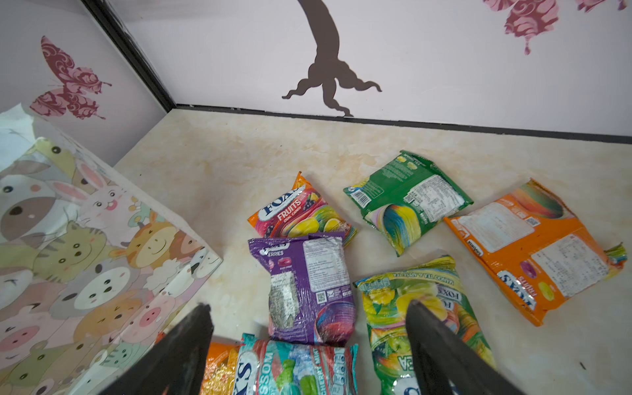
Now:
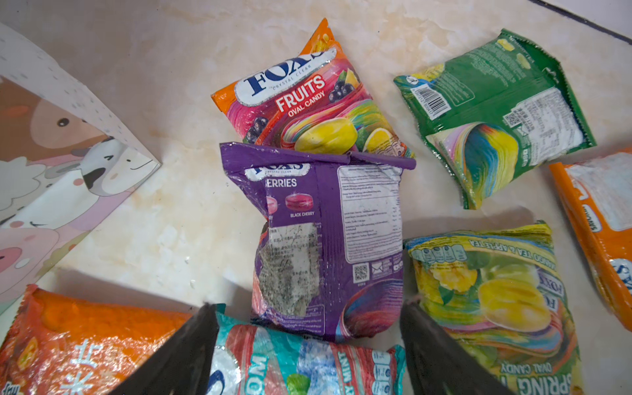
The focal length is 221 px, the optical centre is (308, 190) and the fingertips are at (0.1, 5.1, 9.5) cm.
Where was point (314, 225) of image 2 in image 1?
[292, 272]
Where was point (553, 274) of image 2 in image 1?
[451, 286]
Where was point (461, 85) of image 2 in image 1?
[377, 186]
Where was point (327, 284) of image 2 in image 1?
[303, 306]
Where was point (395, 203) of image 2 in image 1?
[337, 256]
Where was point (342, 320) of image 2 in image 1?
[316, 330]
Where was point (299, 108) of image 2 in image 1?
[289, 217]
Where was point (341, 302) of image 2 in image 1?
[313, 317]
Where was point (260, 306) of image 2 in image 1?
[272, 329]
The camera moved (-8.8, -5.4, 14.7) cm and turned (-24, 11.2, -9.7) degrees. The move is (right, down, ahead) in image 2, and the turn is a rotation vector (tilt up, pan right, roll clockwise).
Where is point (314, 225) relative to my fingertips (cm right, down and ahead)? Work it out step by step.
Same point in image 1: (292, 272)
Lens distortion: small
With the camera's turn undone = (292, 272) rotated by (24, -11.2, 9.7) degrees = (244, 170)
Shift in x = 244 - 314 = -70 px
Pixels from centre = 244 - 308 = -64 px
Depth = (focal length * move right - pixels from centre * move ahead) / shift = (221 * (-8.8) - (-64) * 14.7) / (-70) = (-1944.8 - (-940.8)) / (-70) = -1004 / (-70) = 14.3 cm
Right of the camera: about 0.4 cm
Down from the camera: about 2.1 cm
Offset = (right, down, depth) - fingertips = (0.4, 2.1, 14.3) - (0.1, 5.1, 9.5) = (0.3, -3.0, 4.8) cm
If I closed now, would that point be between the fingertips? no
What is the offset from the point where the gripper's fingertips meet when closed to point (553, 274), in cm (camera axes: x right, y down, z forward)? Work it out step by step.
Same point in image 1: (451, 286)
Lens distortion: small
With the camera's turn undone = (451, 286) rotated by (24, -11.2, 9.7) degrees = (378, 199)
Shift in x = 378 - 553 = -175 px
Pixels from centre = 378 - 308 = 70 px
Depth = (focal length * move right - pixels from centre * move ahead) / shift = (221 * (-8.8) - 70 * 14.7) / (-175) = (-1944.8 - 1029) / (-175) = -2973.8 / (-175) = 17.0 cm
Right of the camera: about 18.9 cm
Down from the camera: about 6.0 cm
Offset = (right, down, depth) - fingertips = (18.9, 6.0, 17.0) - (0.1, 5.1, 9.5) = (18.8, 0.9, 7.5) cm
If I closed now, would that point be between the fingertips? no
